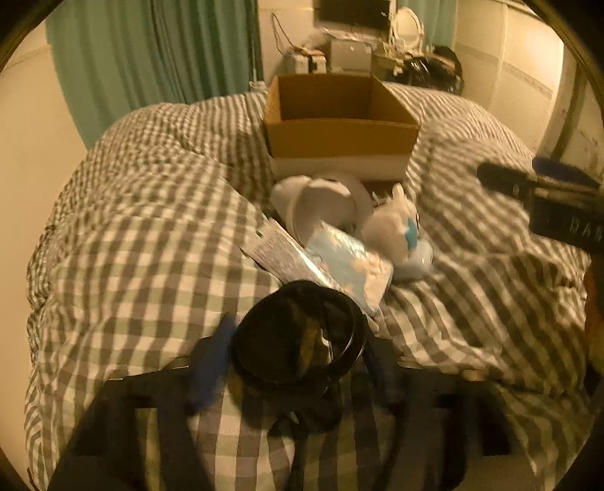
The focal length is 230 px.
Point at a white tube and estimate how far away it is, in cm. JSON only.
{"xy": [279, 253], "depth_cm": 16.7}
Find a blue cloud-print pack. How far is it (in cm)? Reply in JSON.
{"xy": [351, 264], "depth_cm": 17.7}
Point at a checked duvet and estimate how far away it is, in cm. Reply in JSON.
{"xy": [144, 257], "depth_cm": 13.6}
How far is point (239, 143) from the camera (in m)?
0.384
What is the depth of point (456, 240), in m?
0.191
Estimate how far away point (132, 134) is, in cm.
34.7
